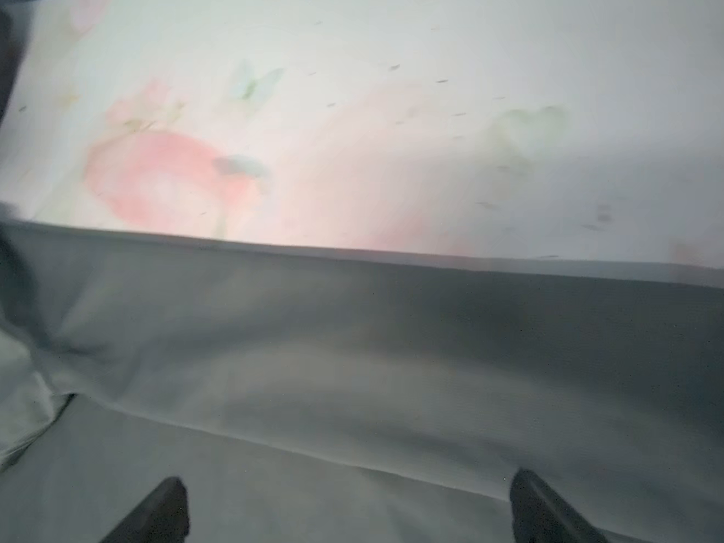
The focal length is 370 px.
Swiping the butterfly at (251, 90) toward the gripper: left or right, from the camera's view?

right

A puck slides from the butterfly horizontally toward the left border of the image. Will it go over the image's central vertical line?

no

